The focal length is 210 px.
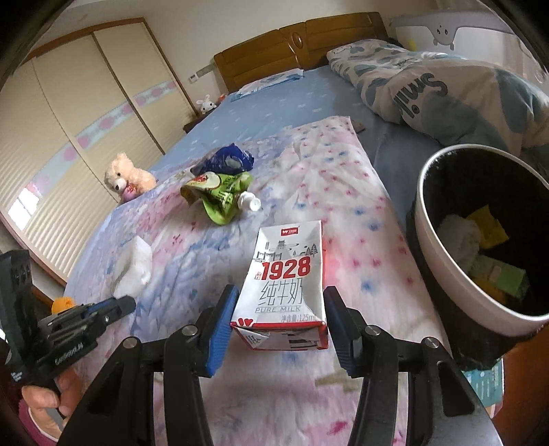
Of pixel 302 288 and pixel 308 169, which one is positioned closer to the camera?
pixel 302 288

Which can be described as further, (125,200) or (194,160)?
(194,160)

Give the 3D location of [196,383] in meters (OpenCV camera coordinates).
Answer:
(-0.025, 0.046, 0.050)

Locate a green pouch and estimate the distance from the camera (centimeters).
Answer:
[219,193], 24.1 centimeters

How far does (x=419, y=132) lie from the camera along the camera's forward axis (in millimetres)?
329

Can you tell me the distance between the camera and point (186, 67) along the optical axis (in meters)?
1.700

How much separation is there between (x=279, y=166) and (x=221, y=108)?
1602 millimetres

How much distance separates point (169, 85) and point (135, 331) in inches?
105.24

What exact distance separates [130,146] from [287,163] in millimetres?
1883

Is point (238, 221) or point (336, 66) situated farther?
point (336, 66)

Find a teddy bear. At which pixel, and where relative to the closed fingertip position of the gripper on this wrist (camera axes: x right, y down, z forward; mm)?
(126, 176), offset (-487, -224, 394)

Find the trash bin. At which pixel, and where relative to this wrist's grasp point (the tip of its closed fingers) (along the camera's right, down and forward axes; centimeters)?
(442, 246), offset (10.4, -2.9, -2.2)

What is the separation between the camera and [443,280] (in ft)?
0.360

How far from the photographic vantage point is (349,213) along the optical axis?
18.0 cm

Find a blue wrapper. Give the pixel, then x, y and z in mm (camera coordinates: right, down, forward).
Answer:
(225,159), at (-79, -112, 290)

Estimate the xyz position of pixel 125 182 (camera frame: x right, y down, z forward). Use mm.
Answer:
(-492, -170, 528)

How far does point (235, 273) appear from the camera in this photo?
0.185 metres

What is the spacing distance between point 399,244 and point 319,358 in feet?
0.331

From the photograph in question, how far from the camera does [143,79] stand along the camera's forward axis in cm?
139.3

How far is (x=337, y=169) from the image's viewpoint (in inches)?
9.02

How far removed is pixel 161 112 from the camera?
5.583 feet
